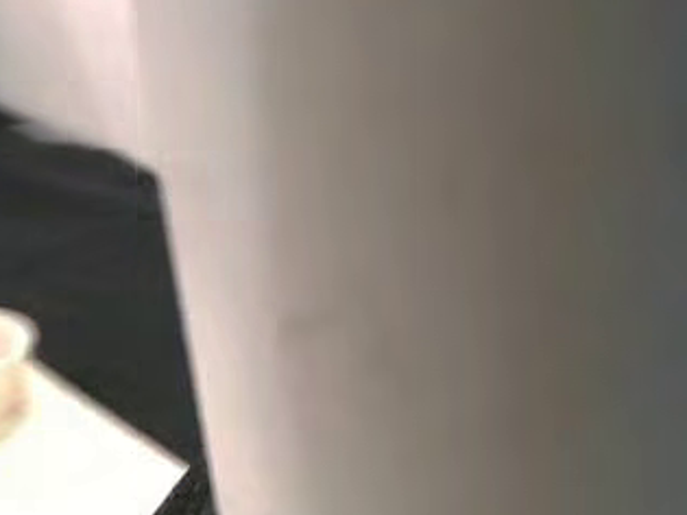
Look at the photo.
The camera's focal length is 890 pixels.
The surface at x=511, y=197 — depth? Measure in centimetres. Approx. 5.0 centimetres.
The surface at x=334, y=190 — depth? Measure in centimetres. Approx. 5.4 centimetres.
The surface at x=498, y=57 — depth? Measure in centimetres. Approx. 4.8 centimetres.
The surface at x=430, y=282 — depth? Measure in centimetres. Approx. 5.3 centimetres.
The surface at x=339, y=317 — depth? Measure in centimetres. Approx. 5.7 centimetres.
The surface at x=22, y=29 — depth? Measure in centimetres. Approx. 83.4 centimetres.
